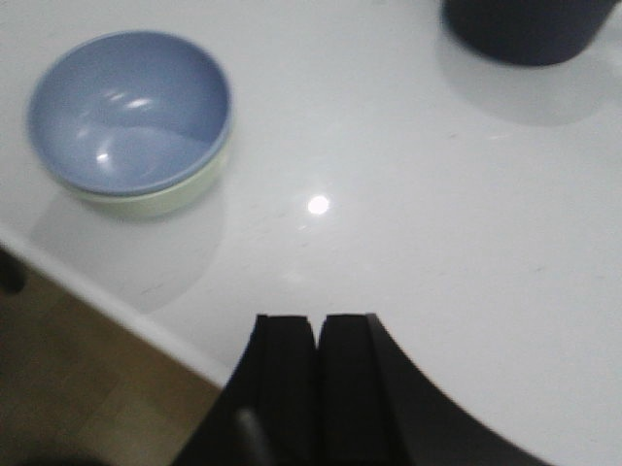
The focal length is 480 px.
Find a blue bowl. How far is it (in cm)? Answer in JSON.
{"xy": [130, 112], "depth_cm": 38.2}
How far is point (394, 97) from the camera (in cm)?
44.6
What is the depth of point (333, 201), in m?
0.382
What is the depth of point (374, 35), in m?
0.490
